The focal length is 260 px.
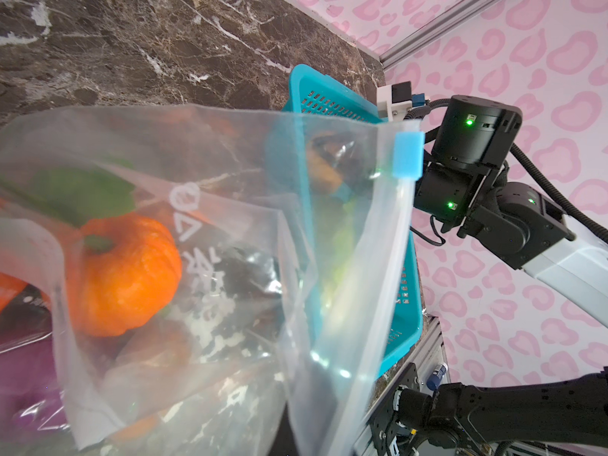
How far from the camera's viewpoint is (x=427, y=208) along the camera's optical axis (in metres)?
0.303

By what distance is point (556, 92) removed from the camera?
52.9 cm

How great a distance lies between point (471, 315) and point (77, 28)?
91.8cm

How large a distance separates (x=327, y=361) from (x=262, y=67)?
406mm

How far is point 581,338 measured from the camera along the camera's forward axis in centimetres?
56.3

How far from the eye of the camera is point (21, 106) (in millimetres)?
207

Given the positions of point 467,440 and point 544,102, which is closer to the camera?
point 467,440

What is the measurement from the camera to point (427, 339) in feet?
2.265

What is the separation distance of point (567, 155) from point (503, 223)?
19.34 inches

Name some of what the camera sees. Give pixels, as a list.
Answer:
- small orange pumpkin [129,276]
- zipper [385,268]

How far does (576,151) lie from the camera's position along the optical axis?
52.3 centimetres

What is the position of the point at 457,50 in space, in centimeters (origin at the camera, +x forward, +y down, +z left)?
(63.3, -41.8, -38.8)

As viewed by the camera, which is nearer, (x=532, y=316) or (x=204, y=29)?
(x=204, y=29)

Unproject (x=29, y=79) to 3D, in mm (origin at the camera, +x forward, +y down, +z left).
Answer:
(212, -113, 223)

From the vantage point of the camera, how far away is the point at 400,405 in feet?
1.642

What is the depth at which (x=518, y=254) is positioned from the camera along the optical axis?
25.5 centimetres

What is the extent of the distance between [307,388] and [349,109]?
36.8 cm

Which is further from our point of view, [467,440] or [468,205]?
[467,440]
